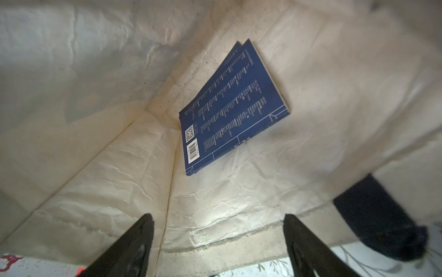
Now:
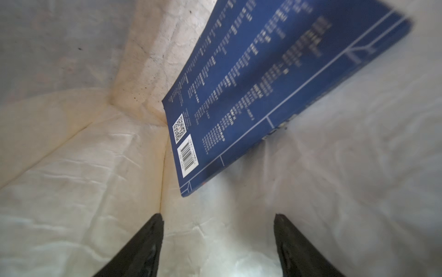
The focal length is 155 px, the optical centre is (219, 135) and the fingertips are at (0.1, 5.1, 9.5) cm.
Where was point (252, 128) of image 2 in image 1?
[230, 141]
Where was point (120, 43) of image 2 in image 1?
[164, 79]
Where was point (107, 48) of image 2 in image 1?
[157, 81]
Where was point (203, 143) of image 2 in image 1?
[204, 144]
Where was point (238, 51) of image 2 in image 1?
[229, 98]
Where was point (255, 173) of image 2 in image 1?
[229, 164]
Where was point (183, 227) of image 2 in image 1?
[185, 193]
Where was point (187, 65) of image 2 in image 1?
[199, 94]
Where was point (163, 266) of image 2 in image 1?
[171, 210]
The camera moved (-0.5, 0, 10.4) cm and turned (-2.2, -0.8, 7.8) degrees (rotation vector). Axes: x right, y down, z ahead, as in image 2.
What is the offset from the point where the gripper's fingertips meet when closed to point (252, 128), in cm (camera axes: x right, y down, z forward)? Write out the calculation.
Same point in image 1: (230, 141)
Lens distortion: small
With the camera's turn undone = (230, 141) rotated by (2.2, 0.8, -7.8) degrees = (232, 133)
Parallax in x = 232 - 252 = -20 px
Pixels from centre = 232 - 219 = 13 px
Depth = (focal length * move right - pixels from centre * move ahead) / parallax = (155 * (-0.5) - 13 * 10.4) / (-20) = (-77.5 - 135.2) / (-20) = -212.7 / (-20) = 10.6 cm
Right of the camera = (x - centre x) * depth / focal length = (252 - 219) * 10.6 / 155 = 2.3 cm
Down from the camera = (y - centre y) * depth / focal length = (128 - 135) * 10.6 / 155 = -0.5 cm
From the fingertips = (right, down, depth) - fingertips = (2.3, -0.5, 10.6) - (0.1, 5.1, 9.5) = (2.2, -5.6, 1.1) cm
If I closed now, would that point be between the fingertips? no
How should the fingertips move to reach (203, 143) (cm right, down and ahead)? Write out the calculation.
Same point in image 1: (204, 144)
Lens distortion: small
With the camera's turn undone = (204, 144) rotated by (2.2, 0.8, -7.8) degrees = (207, 140)
Parallax in x = 207 - 203 = 4 px, too small to triangulate
Estimated depth: about 14.0 cm
Right of the camera = (x - centre x) * depth / focal length = (203 - 219) * 14.0 / 155 = -1.4 cm
Down from the camera = (y - centre y) * depth / focal length = (143 - 135) * 14.0 / 155 = 0.7 cm
From the fingertips = (right, down, depth) - fingertips = (-1.4, 0.7, 14.0) - (0.1, 5.1, 9.5) = (-1.5, -4.4, 4.5) cm
If I closed now, would that point be between the fingertips? no
